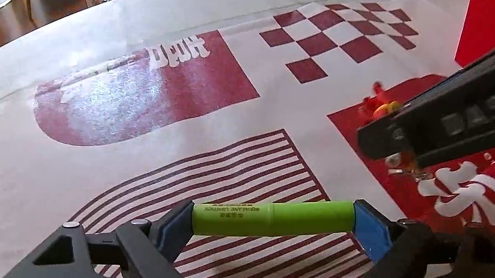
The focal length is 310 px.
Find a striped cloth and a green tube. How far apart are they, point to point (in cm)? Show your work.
Striped cloth: pixel (264, 167), depth ≈ 20.4 cm
Green tube: pixel (271, 218), depth ≈ 13.7 cm
Gap in the image plane ≈ 1.6 cm
Depth gap = 20.4 - 13.7 = 6.7 cm
Distance = √(gap in the image plane² + depth gap²) = √(1.6² + 6.7²) = 6.9 cm
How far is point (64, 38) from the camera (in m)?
0.35
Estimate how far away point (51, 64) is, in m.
0.30
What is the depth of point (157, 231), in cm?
10.4
